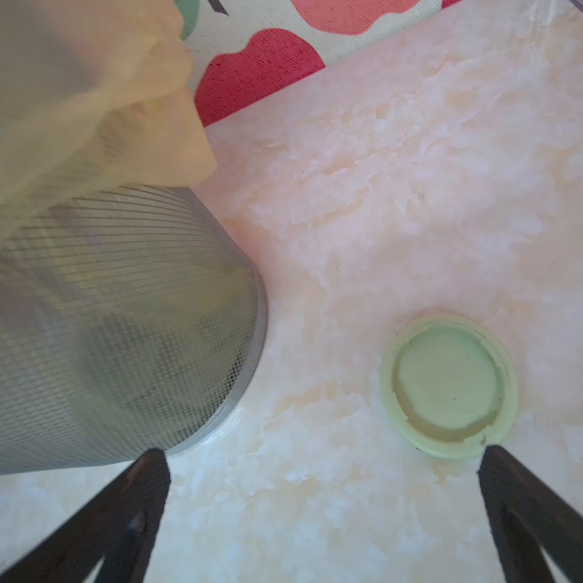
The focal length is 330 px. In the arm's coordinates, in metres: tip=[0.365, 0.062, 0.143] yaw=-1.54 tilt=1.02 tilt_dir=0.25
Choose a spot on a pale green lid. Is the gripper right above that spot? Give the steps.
Pale green lid: at (449, 387)
Where the gripper would land: (389, 474)
Error right in the picture ≈ 0.042 m
Error up in the picture ≈ 0.045 m
Picture right, in the arm's axes = (cos(yaw), sin(yaw)) = (cos(-1.54), sin(-1.54)) = (0.031, -1.000)
Picture up, in the arm's axes = (-sin(yaw), cos(yaw)) = (1.000, 0.031)
Move = error right · picture right + error up · picture up = 0.042 · (0.031, -1.000) + 0.045 · (1.000, 0.031) = (0.046, -0.041) m
Target = tip + move = (0.365, 0.062) + (0.046, -0.041) = (0.411, 0.021) m
Distance to move = √(0.046² + (-0.041)²) = 0.062 m
Lined up (within 0.02 m)? 0.062 ≥ 0.02, so no
